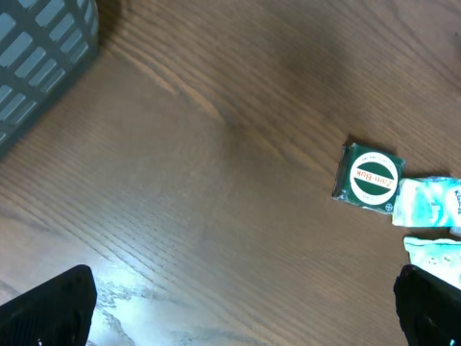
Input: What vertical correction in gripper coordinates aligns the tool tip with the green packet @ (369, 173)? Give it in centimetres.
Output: Shift 7.3 cm down.
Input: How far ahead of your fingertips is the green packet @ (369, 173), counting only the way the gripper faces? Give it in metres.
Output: About 0.226 m.
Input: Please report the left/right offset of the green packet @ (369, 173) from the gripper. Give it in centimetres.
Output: 13.4 cm to the right or so.
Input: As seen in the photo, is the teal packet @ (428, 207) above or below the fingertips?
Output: The teal packet @ (428, 207) appears above the fingertips in the photo.
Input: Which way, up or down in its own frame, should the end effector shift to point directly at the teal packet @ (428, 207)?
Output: Go down.
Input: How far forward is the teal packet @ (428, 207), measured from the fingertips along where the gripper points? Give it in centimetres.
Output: It's 21.2 cm.
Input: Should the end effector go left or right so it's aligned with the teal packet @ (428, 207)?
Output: The teal packet @ (428, 207)? right.
